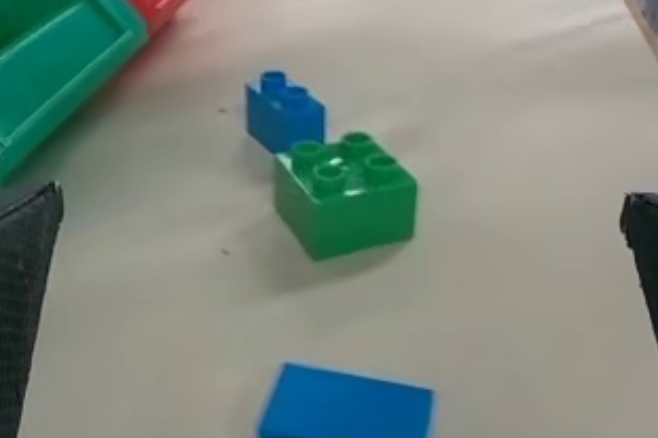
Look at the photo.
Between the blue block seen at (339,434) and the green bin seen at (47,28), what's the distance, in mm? about 179 mm
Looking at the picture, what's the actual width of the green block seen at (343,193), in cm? about 4 cm
